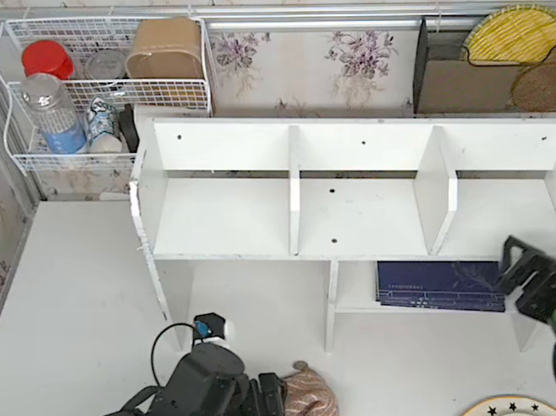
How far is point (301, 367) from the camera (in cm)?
98.0
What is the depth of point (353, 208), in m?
0.874
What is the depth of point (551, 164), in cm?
86.5
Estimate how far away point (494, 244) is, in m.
0.824
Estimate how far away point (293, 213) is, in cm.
74.9
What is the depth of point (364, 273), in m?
0.956
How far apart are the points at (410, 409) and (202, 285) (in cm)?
41.8
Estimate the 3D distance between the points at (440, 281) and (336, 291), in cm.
15.9
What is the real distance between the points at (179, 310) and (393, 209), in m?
0.422
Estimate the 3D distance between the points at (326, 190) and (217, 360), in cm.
36.1
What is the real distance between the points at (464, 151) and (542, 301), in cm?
27.0
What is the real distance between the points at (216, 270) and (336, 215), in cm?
34.5
